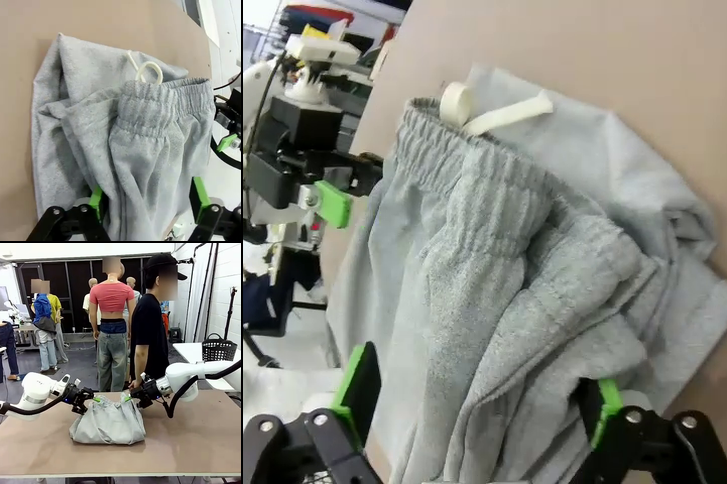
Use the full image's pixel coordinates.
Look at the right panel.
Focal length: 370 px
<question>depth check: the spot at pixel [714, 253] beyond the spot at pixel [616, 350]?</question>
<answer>yes</answer>
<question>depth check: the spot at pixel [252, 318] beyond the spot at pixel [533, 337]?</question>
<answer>yes</answer>
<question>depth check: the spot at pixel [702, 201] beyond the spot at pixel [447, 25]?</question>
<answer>no</answer>
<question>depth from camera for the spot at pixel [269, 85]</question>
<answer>28.3 centimetres</answer>
